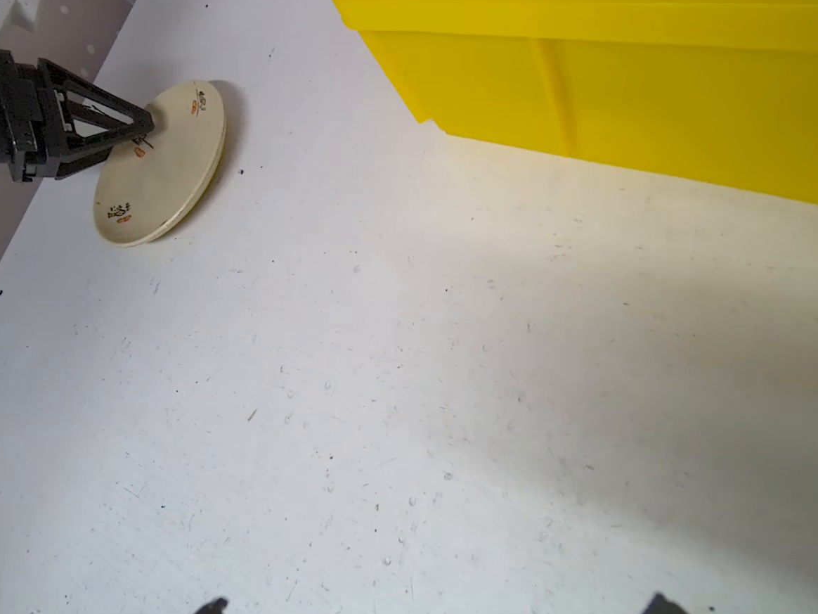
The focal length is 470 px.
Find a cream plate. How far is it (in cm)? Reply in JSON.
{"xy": [158, 174], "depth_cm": 41.4}
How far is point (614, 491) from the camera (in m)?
0.199
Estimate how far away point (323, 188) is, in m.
0.328
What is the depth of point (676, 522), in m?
0.186
